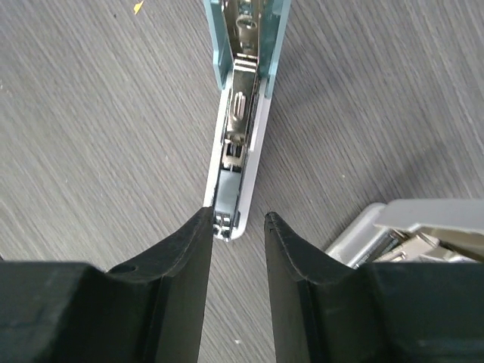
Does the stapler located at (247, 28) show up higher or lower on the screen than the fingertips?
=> The stapler located at (247, 28) is higher in the photo.
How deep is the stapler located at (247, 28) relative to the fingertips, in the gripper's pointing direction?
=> Looks like 0.037 m.
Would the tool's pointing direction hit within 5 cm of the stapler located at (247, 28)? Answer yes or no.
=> no
